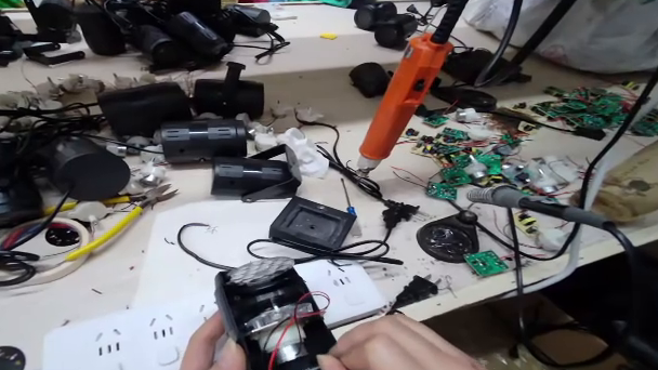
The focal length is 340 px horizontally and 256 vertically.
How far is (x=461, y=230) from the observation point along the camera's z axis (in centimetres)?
44.5

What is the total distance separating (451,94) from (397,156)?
0.921 feet

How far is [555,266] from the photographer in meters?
0.436

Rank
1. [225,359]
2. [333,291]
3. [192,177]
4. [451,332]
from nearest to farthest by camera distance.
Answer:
[225,359]
[333,291]
[192,177]
[451,332]

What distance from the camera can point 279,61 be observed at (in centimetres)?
75.8

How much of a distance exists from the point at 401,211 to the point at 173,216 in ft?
0.897

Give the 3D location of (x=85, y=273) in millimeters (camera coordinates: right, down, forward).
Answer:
(-247, 120, 317)

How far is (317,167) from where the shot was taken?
0.478m

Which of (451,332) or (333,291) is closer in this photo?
(333,291)

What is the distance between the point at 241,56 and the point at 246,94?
304 millimetres

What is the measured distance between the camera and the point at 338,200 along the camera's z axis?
1.484 feet

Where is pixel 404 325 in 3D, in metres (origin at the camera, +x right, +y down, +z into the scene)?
(0.040, 0.102, 0.198)

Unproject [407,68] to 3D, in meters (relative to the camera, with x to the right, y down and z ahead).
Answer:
(0.061, -0.124, 0.287)

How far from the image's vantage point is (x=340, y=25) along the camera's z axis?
0.988 m

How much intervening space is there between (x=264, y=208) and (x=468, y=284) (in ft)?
0.822

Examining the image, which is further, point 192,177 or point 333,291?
point 192,177

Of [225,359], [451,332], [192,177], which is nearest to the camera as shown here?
[225,359]

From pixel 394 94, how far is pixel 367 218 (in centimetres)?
20.4

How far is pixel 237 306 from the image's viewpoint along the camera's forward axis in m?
0.219

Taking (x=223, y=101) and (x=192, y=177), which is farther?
(x=223, y=101)

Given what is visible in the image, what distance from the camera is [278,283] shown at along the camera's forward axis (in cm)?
26.6

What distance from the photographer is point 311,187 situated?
464mm

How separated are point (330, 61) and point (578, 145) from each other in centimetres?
52.4
